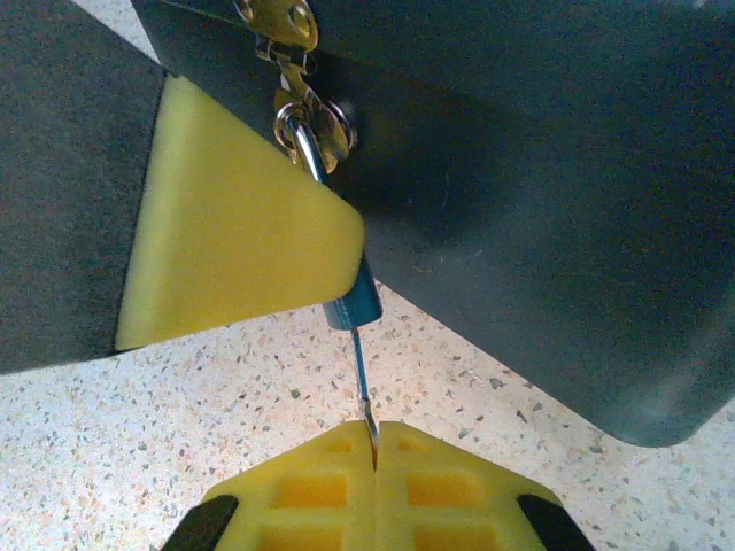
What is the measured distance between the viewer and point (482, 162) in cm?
7.4

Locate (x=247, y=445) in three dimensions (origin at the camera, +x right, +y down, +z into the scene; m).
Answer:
(-0.044, 0.060, 0.162)

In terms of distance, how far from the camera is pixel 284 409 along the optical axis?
0.16m

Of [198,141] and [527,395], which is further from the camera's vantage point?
[527,395]

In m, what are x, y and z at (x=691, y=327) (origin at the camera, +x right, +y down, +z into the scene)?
(0.046, 0.007, 0.063)

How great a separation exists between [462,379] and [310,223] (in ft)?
0.30

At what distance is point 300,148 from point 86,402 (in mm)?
180

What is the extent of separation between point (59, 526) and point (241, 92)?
0.604ft

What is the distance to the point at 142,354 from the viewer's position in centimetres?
20.0

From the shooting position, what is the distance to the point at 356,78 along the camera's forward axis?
0.08 meters

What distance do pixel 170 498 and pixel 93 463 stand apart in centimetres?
4.6

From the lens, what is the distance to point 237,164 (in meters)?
0.06

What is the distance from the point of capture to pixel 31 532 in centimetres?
18.3

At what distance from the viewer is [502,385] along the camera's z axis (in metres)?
0.14

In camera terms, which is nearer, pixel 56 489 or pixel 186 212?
pixel 186 212

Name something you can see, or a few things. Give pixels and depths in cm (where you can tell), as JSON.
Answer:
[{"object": "padlock", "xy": [356, 301], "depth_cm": 8.2}, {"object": "thin silvery key", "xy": [362, 369]}]

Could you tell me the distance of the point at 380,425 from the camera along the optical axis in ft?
0.29
